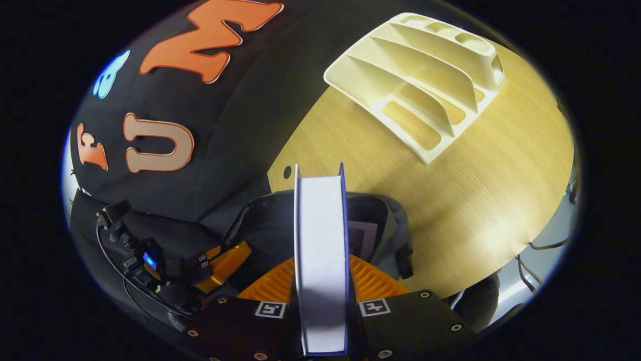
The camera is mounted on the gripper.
viewer distance to the surface at [359, 100] (cm): 34.5
depth at the surface at [199, 101] (cm): 37.0
viewer distance to the surface at [378, 153] (cm): 39.2
